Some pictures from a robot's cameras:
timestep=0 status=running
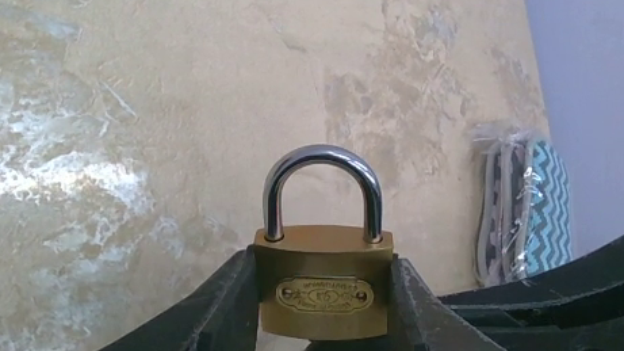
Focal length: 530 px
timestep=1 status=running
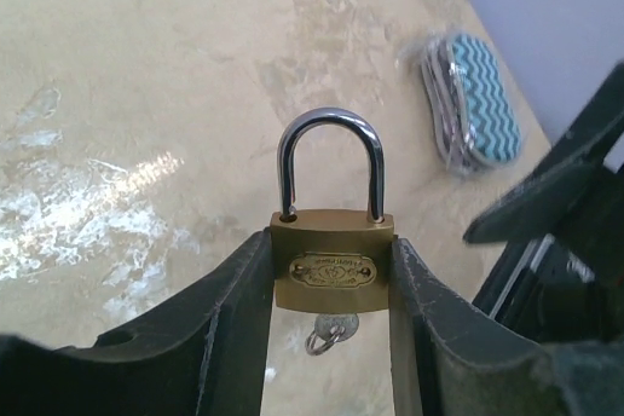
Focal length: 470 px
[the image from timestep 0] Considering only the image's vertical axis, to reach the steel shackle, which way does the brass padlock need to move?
Up
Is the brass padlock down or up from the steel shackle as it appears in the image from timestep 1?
Down
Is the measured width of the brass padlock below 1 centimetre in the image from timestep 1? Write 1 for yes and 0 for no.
0
